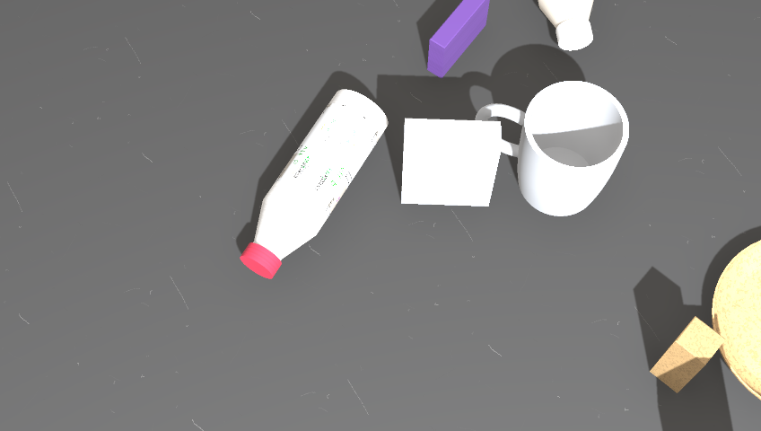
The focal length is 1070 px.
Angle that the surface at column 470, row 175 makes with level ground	90 degrees
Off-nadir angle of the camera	24 degrees
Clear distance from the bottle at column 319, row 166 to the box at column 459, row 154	2.9 cm
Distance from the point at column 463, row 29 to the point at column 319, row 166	17.8 cm
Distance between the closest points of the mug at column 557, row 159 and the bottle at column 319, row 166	7.3 cm
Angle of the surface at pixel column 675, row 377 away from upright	0 degrees
